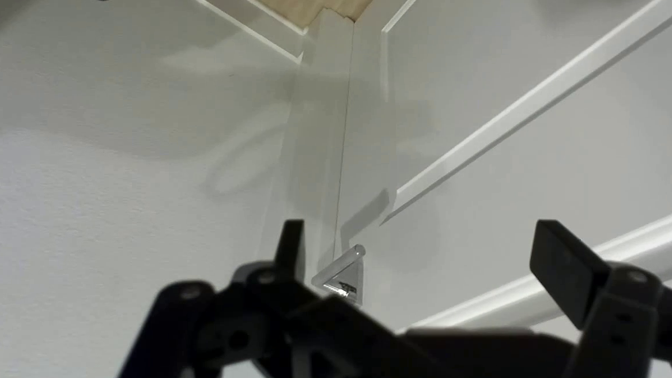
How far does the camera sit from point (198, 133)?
Approximately 913 millimetres.
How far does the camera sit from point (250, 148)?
Approximately 975 millimetres.
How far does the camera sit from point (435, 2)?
Approximately 890 millimetres.
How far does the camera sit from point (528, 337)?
Approximately 94 millimetres.
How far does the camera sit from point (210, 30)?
Approximately 1126 millimetres.
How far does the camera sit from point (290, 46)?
Approximately 1331 millimetres.
